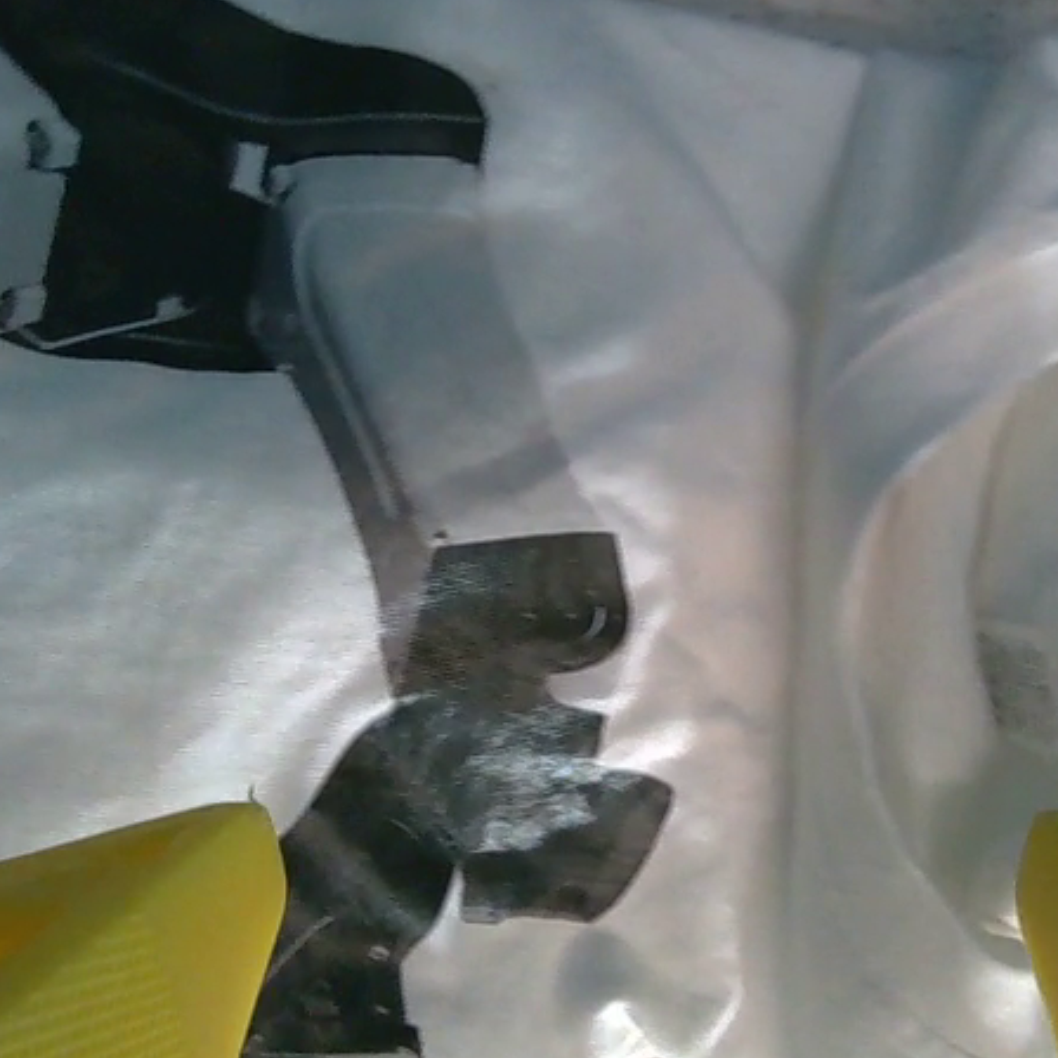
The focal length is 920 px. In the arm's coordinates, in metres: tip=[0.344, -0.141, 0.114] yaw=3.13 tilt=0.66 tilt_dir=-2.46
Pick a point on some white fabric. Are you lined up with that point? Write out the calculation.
White fabric: at (738, 218)
Where the gripper would land if lowered vertically: (431, 695)
Error right in the image ~ 0.062 m
Error up in the image ~ 0.087 m
Image right, in the arm's axes = (cos(yaw), sin(yaw)) = (cos(3.13), sin(3.13)) = (-1.000, 0.012)
Image up, in the arm's axes = (-sin(yaw), cos(yaw)) = (-0.012, -1.000)
Move = error right * image right + error up * image up = 0.062 * (-1.000, 0.012) + 0.087 * (-0.012, -1.000) = (-0.063, -0.086) m
Target = tip + move = (0.344, -0.141) + (-0.063, -0.086) = (0.281, -0.227) m
Distance to move = sqrt((-0.063)**2 + (-0.086)**2) = 0.107 m
Lined up (within 0.02 m)? 0.107 >= 0.02, so no
